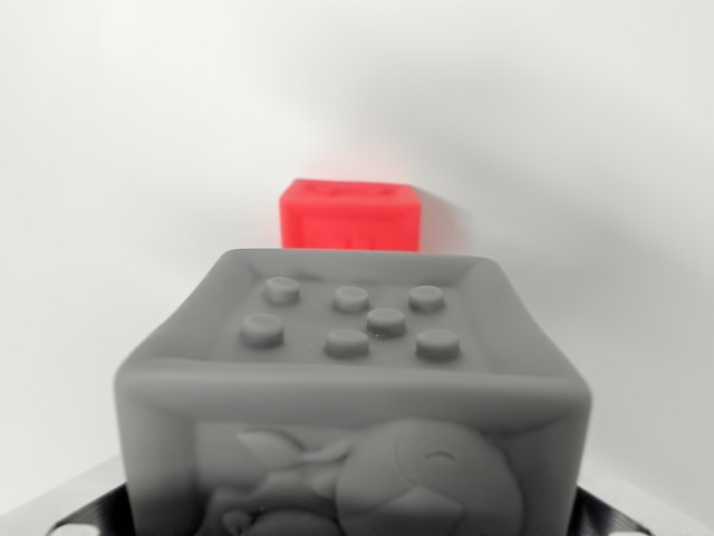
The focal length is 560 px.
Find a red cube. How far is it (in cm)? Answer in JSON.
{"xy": [326, 214], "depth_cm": 21.7}
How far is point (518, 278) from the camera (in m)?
0.28
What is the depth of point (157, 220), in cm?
26.6
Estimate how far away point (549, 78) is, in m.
0.25
